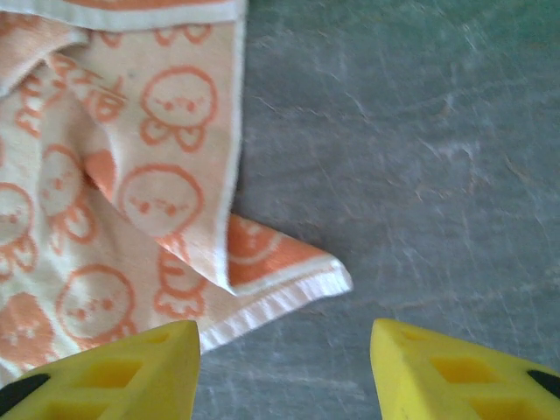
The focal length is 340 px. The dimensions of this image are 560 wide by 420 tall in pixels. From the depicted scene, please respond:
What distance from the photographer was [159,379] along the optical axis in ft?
0.218

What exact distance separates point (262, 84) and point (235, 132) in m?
0.035

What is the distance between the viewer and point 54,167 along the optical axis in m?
0.219

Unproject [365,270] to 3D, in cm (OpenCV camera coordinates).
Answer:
(5.0, 3.9, 20.9)

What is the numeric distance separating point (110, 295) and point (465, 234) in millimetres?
219

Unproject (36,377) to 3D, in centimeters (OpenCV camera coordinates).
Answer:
(-4.6, 3.2, 6.4)

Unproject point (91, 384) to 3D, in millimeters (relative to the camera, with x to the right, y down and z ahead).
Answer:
(-38, 36, 68)

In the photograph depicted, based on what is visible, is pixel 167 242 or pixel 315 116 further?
pixel 315 116

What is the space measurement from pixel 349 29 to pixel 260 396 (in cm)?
23.7

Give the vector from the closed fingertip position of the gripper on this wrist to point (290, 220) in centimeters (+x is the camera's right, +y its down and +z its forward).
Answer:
(0.4, -2.7, 12.0)

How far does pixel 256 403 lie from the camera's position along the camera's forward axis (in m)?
0.213

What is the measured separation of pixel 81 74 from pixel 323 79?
0.510ft

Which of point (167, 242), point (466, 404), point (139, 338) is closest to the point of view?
point (466, 404)

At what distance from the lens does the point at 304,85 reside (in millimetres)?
214

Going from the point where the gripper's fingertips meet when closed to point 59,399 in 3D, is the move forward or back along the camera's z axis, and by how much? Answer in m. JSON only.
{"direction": "back", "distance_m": 0.035}

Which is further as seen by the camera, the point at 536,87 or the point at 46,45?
the point at 46,45

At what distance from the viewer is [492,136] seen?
20.4cm

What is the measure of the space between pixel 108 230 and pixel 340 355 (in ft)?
0.550

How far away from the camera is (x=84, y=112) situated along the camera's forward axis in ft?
0.743

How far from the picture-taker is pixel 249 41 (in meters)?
0.218

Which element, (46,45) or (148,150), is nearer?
(148,150)

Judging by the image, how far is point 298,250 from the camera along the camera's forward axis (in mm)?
195

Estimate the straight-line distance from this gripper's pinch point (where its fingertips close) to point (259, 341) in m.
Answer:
0.131

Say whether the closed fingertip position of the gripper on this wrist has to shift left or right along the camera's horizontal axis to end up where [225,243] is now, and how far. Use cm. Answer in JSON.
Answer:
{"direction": "left", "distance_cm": 3.5}

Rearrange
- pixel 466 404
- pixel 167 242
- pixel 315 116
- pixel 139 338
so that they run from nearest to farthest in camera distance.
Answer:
pixel 466 404, pixel 139 338, pixel 167 242, pixel 315 116

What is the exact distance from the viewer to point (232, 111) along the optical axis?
21.8 centimetres

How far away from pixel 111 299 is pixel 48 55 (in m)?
0.168
